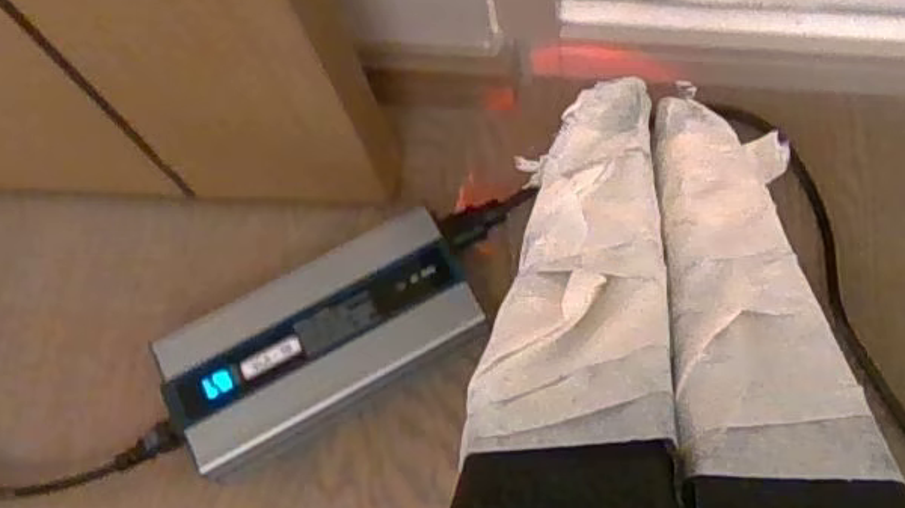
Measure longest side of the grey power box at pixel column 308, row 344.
About 0.228 m, I think.
